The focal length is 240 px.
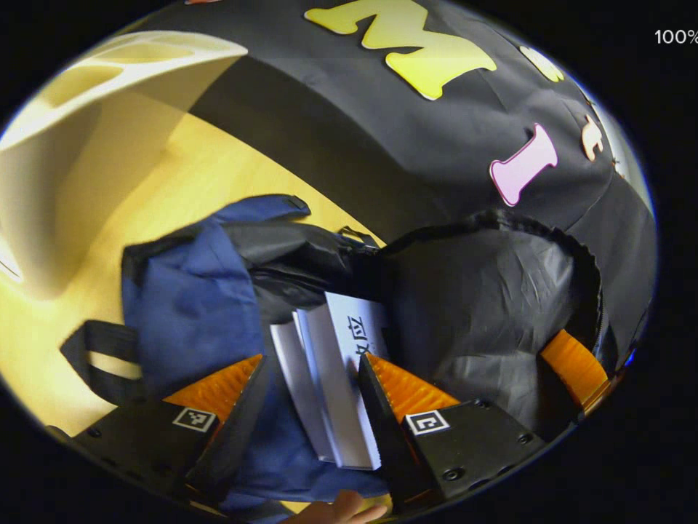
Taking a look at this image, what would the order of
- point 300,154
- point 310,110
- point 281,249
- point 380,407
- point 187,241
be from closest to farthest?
point 380,407 < point 187,241 < point 281,249 < point 310,110 < point 300,154

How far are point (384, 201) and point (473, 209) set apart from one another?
0.28 metres

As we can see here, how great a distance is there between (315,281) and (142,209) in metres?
0.22

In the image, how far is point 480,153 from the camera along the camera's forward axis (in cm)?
47.4

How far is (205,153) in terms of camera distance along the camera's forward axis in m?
0.29

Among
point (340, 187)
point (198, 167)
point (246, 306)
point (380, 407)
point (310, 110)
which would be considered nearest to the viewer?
point (380, 407)

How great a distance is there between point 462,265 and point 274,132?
433 mm

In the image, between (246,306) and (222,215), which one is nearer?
(246,306)

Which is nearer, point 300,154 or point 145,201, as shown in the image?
point 145,201

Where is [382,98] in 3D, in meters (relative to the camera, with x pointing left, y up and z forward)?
(-0.082, 0.381, 0.365)

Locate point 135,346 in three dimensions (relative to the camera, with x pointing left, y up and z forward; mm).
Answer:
(117, -55, 80)

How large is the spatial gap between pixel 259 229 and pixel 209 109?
39.0cm

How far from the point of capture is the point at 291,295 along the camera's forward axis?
225 millimetres

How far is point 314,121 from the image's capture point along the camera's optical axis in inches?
14.93

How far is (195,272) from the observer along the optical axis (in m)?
0.13

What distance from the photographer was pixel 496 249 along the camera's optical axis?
0.18m

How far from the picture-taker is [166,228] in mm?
194

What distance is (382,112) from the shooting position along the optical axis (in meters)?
0.39

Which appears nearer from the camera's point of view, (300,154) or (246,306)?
(246,306)

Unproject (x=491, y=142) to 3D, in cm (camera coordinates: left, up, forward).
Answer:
(-38.6, 35.2, 44.9)

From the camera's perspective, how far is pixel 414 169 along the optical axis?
50.0 centimetres

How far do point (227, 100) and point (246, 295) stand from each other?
439 millimetres

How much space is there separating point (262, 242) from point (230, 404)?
0.14 m
